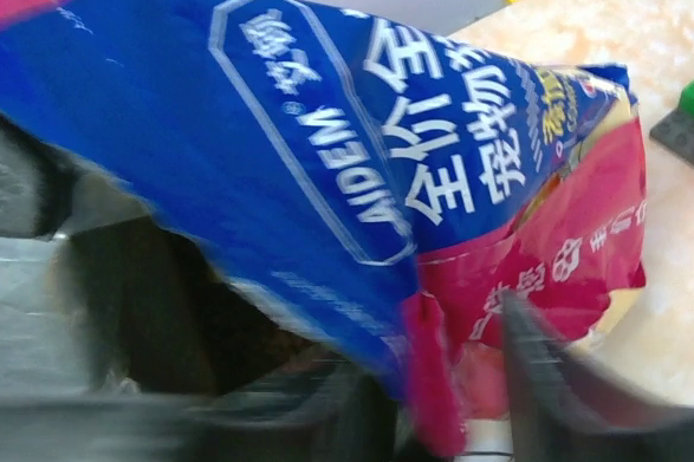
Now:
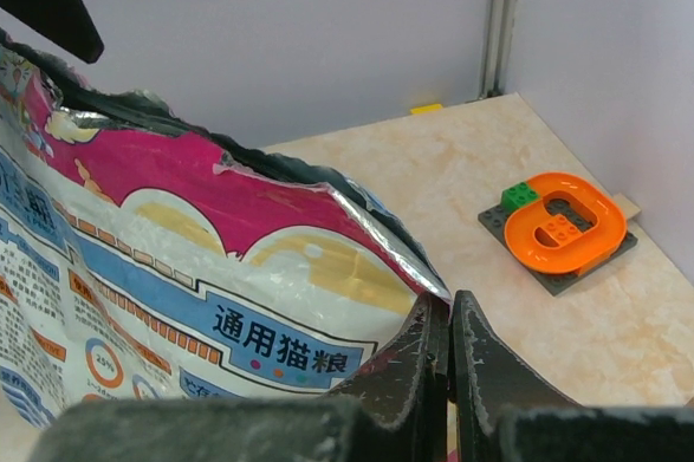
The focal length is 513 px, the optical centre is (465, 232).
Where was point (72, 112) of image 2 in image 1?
moved
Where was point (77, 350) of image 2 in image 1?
out of view
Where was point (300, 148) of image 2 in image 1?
hidden
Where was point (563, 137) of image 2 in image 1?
out of view
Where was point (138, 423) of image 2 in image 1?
on the gripper
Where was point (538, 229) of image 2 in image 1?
out of view
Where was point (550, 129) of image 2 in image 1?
out of view
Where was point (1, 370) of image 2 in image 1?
out of view
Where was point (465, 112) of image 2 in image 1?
out of view
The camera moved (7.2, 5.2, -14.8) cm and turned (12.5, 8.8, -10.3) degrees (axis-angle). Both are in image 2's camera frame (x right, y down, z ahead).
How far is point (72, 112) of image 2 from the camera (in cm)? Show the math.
Same point in image 1: it moved, so can't triangulate
Estimated depth ≈ 15.8 cm
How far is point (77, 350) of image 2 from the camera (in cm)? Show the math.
Same point in image 1: out of view, so can't triangulate
Estimated depth ≈ 23.2 cm
